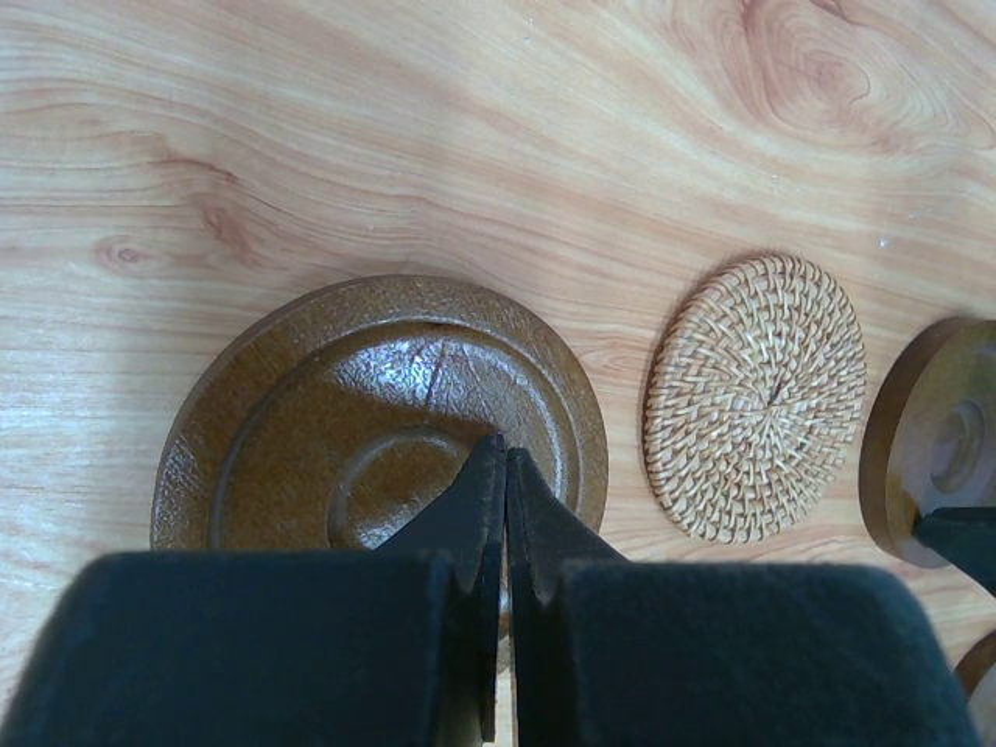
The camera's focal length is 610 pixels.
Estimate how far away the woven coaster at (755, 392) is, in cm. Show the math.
Actual size ≈ 9.5 cm
Edges: (729, 541), (779, 258)
Size in pixels = sqrt((779 - 729)^2 + (541 - 258)^2) = 287 px
Depth = focal length * actual size / size in pixels = 610 * 9.5 / 287 = 20.2 cm
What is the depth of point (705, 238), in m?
0.183
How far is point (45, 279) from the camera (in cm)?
11.1
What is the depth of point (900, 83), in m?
0.213
